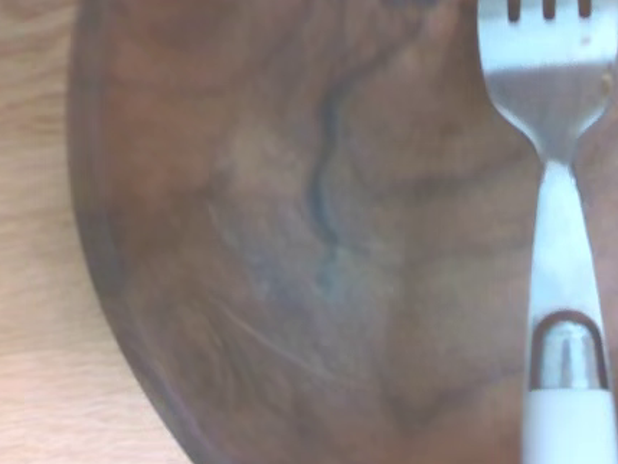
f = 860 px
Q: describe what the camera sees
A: A close, slightly blurry view of a white-handled metal fork over a round brown wood-look dish on a light wood-grain surface.
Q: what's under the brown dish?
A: The brown dish is on a light wood-grain surface.
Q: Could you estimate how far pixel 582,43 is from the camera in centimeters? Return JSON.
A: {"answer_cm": 17.7}
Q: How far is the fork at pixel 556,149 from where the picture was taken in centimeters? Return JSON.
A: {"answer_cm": 17.4}
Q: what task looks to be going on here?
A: It can't be told for sure from one frame, but it may be picking up or placing a fork.
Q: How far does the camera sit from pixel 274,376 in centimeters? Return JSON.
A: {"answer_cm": 17.7}
